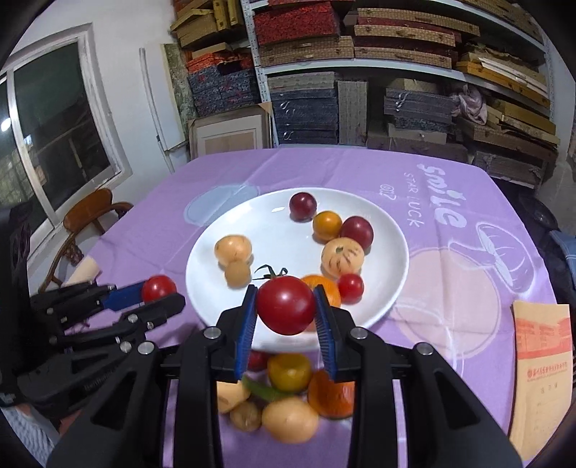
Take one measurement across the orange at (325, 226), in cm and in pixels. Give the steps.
Actual size: about 3.8 cm
Edge pixels: (321, 240), (331, 211)
Size in the image = sqrt((331 - 321)^2 + (240 - 211)^2) = 31 px
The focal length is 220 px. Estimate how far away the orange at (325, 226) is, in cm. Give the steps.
Distance = focal length * actual size / size in the image = 220 * 3.8 / 31 = 27.0 cm
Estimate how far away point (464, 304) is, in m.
0.182
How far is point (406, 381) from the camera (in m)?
0.061
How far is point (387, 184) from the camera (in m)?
0.392
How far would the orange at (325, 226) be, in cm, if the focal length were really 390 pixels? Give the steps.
Distance = focal length * actual size / size in the image = 390 * 3.8 / 31 = 47.8 cm
